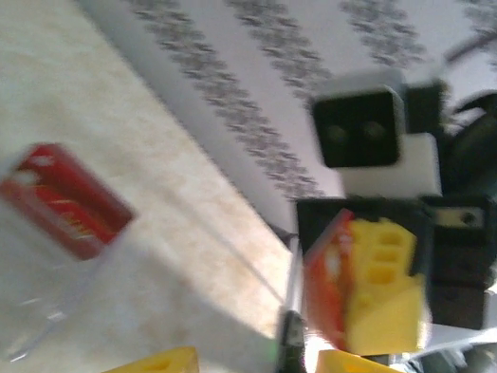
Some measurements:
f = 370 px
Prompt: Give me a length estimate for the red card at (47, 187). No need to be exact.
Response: 4 inches

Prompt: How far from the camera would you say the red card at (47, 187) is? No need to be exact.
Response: 11 inches

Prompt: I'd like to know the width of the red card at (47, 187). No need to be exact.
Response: 2 inches

